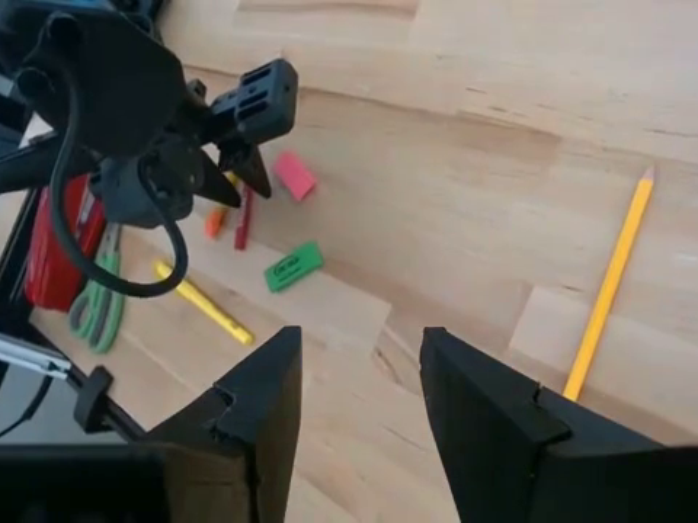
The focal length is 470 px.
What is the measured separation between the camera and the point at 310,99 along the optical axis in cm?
40.1

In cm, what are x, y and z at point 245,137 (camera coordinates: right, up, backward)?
(-6.8, 8.1, -30.3)

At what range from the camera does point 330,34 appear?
0.405 m

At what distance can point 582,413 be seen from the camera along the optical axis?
0.069m

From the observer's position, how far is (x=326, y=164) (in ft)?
1.241

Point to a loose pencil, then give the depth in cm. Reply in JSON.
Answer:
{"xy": [607, 284], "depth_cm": 26.9}

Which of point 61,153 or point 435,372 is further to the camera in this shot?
point 61,153

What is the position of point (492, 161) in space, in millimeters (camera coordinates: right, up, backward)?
(94, 66, -317)

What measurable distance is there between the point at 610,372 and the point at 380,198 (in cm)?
18.2

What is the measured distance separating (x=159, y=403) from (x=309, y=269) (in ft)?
0.621

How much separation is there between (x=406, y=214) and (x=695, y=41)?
0.191m

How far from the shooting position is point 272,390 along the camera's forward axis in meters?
0.072

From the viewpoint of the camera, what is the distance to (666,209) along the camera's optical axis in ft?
0.877

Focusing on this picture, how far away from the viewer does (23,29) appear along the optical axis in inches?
7.17

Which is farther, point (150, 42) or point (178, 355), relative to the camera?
point (178, 355)

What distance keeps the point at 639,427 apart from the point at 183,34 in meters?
0.532

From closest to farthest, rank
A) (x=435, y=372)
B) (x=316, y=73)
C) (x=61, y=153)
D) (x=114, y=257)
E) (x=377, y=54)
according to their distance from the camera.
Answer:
(x=435, y=372) < (x=61, y=153) < (x=377, y=54) < (x=316, y=73) < (x=114, y=257)

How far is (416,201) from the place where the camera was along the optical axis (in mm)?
337
